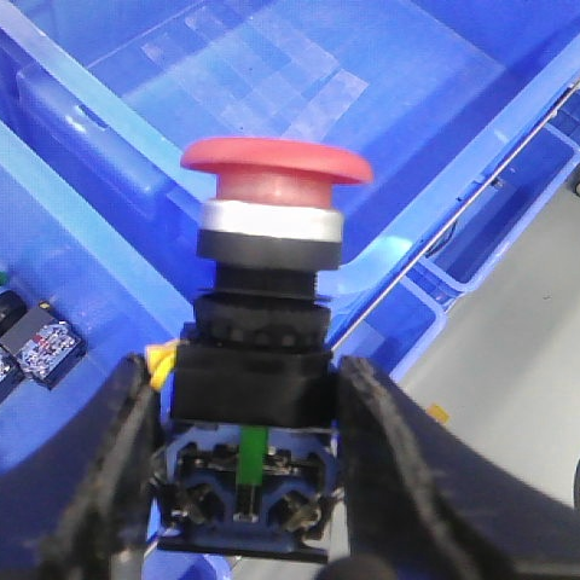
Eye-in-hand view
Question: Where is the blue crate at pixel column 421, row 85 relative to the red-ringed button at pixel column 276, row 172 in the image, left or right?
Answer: right

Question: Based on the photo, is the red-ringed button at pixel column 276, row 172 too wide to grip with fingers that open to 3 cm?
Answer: no

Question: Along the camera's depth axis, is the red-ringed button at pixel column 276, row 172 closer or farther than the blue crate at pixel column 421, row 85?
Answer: closer

